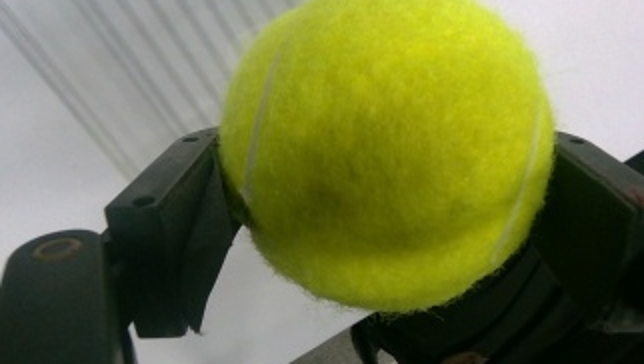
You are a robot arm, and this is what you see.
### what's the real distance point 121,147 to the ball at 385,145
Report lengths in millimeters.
145 mm.

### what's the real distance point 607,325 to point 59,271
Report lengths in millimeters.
97 mm.

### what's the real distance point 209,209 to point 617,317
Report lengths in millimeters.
85 mm.

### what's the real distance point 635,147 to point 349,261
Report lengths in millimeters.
272 mm.

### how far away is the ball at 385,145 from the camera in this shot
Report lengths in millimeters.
81 mm.

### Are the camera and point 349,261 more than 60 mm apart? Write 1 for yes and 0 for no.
1

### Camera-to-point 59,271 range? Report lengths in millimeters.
71 mm.

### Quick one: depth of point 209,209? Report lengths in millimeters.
98 mm.

